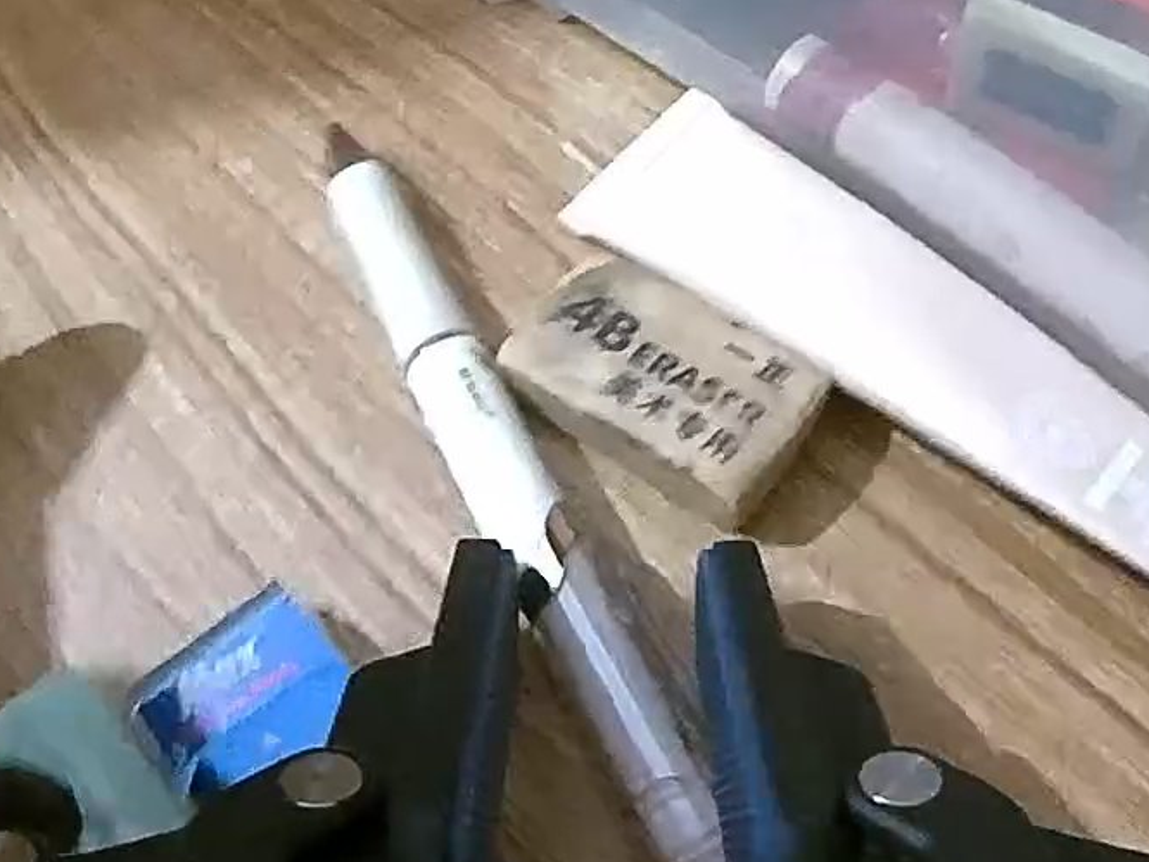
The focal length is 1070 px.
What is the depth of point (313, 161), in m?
0.182
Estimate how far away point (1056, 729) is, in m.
0.117
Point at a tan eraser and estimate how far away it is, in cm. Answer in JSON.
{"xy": [628, 363], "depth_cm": 14.0}
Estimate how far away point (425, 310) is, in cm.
15.1
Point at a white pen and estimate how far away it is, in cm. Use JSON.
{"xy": [463, 403], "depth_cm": 14.0}
